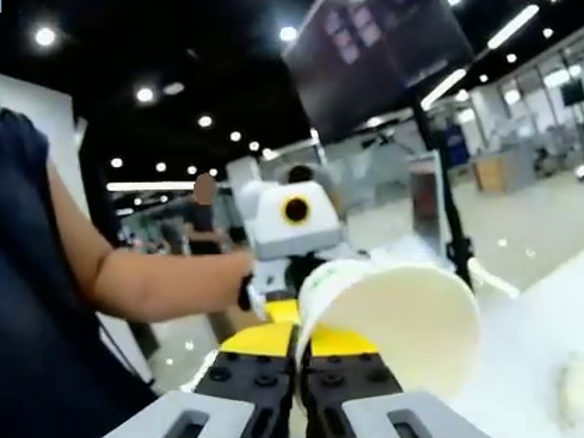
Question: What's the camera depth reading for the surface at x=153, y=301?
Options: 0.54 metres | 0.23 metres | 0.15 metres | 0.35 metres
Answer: 0.35 metres

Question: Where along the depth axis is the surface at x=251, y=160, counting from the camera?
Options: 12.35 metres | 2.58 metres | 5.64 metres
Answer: 5.64 metres

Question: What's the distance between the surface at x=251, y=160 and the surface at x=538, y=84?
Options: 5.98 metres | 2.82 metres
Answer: 5.98 metres

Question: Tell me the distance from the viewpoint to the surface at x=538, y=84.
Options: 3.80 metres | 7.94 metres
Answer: 3.80 metres

